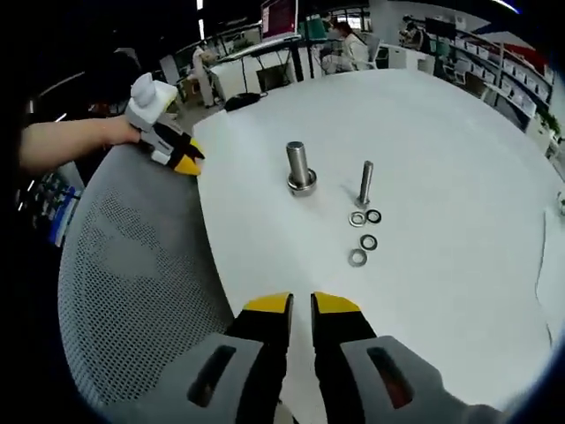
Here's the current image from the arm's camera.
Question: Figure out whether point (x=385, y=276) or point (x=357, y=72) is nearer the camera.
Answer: point (x=385, y=276)

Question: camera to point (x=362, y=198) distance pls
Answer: approximately 19.6 centimetres

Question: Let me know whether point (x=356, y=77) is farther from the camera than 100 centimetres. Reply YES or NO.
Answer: NO

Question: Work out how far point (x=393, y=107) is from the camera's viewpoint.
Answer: approximately 36.0 centimetres

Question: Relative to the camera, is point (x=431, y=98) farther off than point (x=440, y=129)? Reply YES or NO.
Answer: YES

